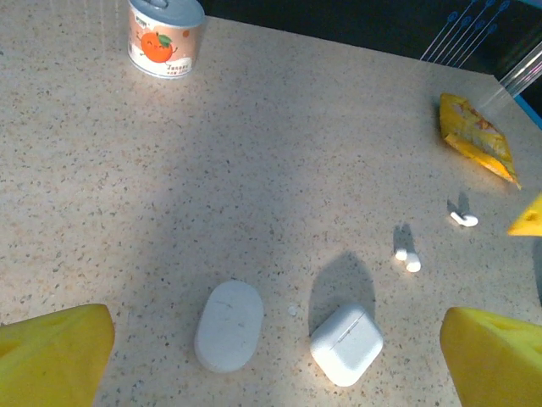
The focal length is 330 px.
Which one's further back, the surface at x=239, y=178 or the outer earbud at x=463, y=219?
the outer earbud at x=463, y=219
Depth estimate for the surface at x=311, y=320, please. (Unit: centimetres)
26.5 cm
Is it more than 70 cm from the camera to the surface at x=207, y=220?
nope
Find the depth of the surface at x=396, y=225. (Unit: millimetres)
360 mm
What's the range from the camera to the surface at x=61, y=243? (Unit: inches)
9.2 in
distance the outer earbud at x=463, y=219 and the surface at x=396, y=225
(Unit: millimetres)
102 mm
